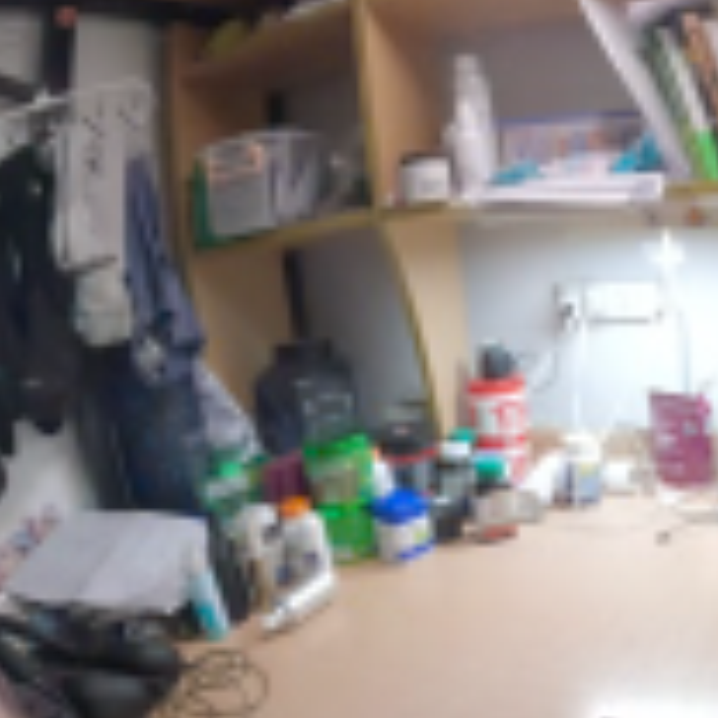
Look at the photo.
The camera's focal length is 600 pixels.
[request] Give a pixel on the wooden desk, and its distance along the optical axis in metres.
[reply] (597, 645), 0.513 m
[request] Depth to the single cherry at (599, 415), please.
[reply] I can't see the single cherry here.
